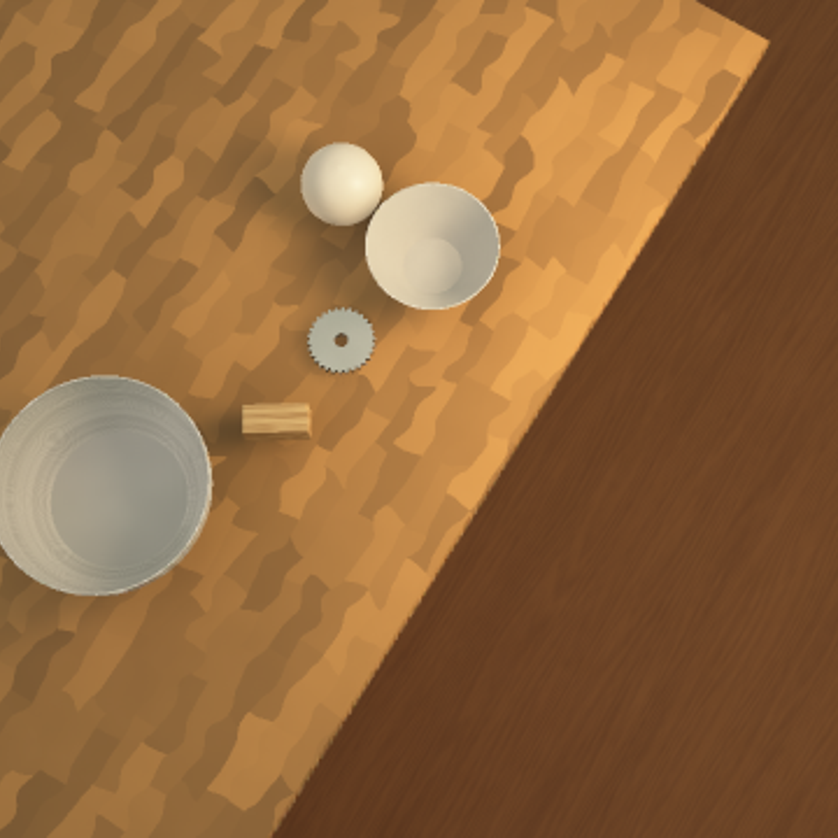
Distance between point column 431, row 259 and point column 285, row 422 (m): 0.19
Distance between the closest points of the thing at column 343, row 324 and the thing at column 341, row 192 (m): 0.07
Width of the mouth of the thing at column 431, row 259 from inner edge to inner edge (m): 0.10
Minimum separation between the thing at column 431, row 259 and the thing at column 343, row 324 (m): 0.04
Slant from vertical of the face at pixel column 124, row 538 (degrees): 90
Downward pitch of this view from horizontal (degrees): 77
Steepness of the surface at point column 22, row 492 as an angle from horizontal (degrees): 61
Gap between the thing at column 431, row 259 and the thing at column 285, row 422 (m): 0.11
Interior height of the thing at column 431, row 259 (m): 0.05
